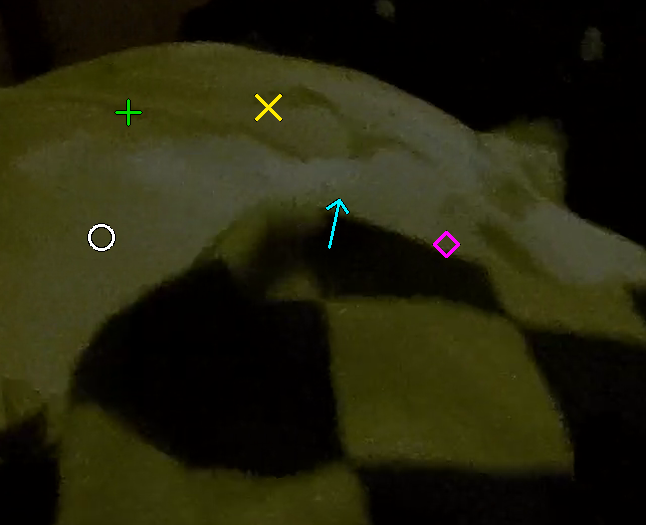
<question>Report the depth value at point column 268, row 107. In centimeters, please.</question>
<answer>Roughly 33.9 centimeters.</answer>
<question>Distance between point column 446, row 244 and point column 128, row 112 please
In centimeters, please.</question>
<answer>Roughly 15.9 centimeters.</answer>
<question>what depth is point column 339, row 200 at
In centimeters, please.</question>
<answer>Roughly 26.2 centimeters.</answer>
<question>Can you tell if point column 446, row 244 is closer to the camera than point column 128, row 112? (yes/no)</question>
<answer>Yes.</answer>
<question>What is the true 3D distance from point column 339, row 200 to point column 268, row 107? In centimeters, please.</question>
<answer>Roughly 9.6 centimeters.</answer>
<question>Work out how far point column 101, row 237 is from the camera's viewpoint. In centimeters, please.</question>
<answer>Roughly 22.9 centimeters.</answer>
